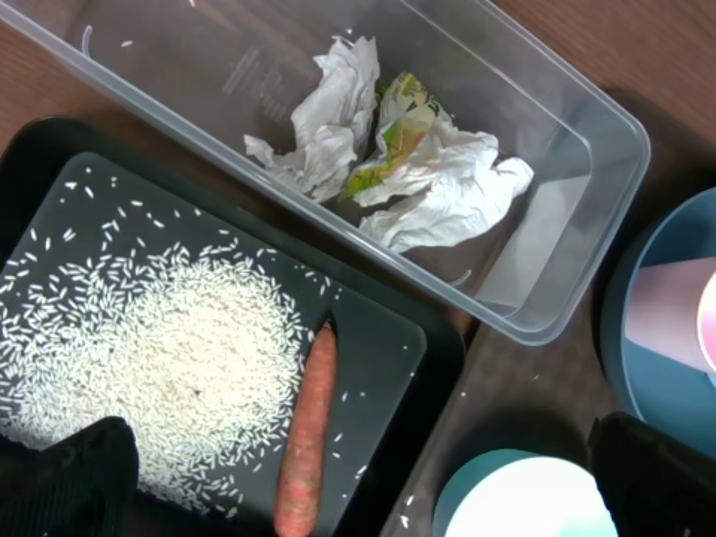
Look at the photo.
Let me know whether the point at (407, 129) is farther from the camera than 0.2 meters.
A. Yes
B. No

A

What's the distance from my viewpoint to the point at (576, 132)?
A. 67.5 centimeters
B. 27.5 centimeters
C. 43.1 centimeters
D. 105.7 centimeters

B

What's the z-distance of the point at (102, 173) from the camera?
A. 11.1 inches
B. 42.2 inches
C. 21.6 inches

A

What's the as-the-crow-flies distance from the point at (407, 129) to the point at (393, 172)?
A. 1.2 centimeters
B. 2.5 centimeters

B

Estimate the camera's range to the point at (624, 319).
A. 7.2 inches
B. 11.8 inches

B

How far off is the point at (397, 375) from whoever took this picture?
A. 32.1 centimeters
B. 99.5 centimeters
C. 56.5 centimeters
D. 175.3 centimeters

A

